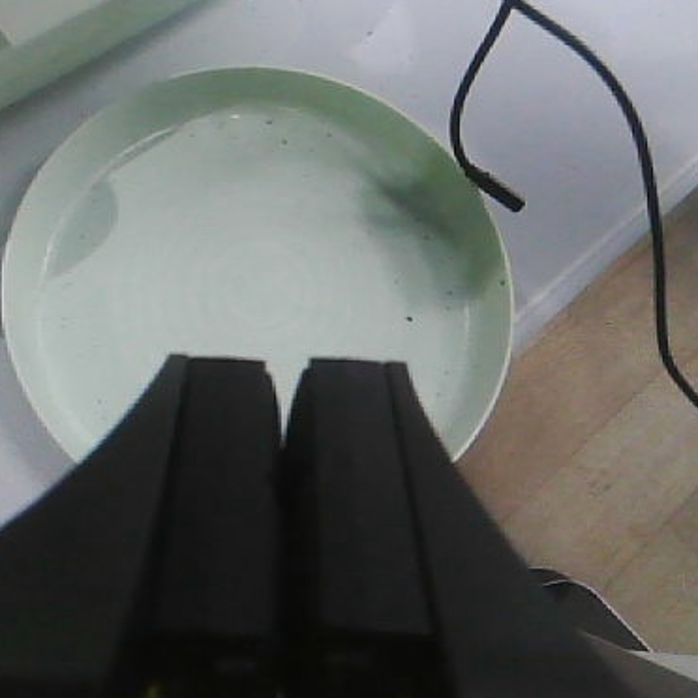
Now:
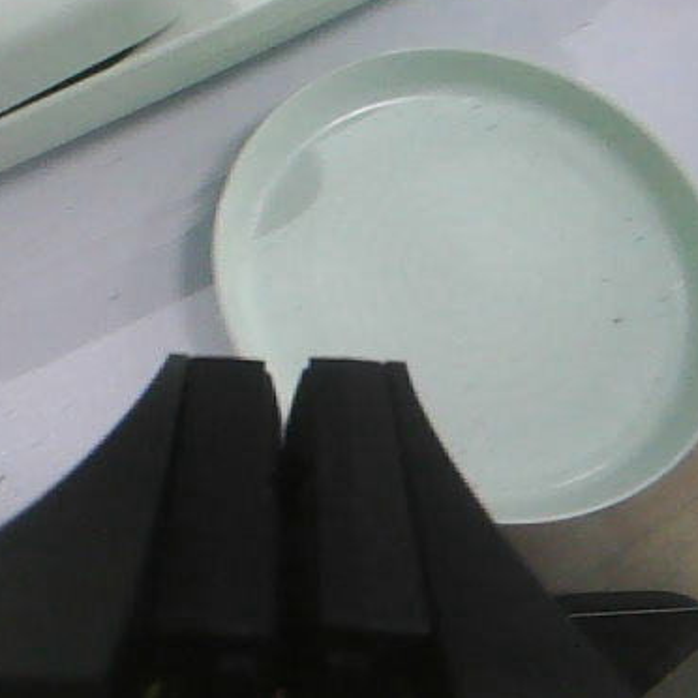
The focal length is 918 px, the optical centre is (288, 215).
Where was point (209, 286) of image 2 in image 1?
[0, 335]
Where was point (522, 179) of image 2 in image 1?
[317, 191]
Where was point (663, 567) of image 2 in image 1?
[526, 543]
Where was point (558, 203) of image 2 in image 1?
[352, 211]
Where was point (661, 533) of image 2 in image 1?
[521, 510]
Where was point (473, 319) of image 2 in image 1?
[278, 334]
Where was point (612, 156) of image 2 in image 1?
[400, 162]
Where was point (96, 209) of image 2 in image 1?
out of view
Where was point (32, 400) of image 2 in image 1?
out of view
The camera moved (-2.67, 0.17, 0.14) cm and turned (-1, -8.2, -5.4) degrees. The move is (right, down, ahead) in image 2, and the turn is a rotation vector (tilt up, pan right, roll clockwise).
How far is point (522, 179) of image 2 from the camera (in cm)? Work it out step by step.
Match in image 1: (317, 191)
Lens distortion: small
Without the rotation = (317, 191) rotated by (1, 8.2, 5.4) degrees = (453, 184)
Parallax in x = 453 − 522 = -69 px
Pixels from centre = 453 − 288 = 165 px
Depth = (focal length × move right − pixels from centre × move ahead) ÷ parallax = (918 × (-2.67) − 165 × 0.14) ÷ (-69) = (-2451.06 − 23.1) ÷ (-69) = -2474.16 ÷ (-69) = 35.9 cm
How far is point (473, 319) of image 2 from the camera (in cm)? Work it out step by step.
Match in image 1: (278, 334)
Lens distortion: small
Without the rotation = (278, 334) rotated by (1, 8.2, 5.4) degrees = (399, 323)
Parallax in x = 399 − 473 = -74 px
Pixels from centre = 399 − 288 = 111 px
Depth = (focal length × move right − pixels from centre × move ahead) ÷ parallax = (918 × (-2.67) − 111 × 0.14) ÷ (-74) = (-2451.06 − 15.54) ÷ (-74) = -2466.6 ÷ (-74) = 33.3 cm
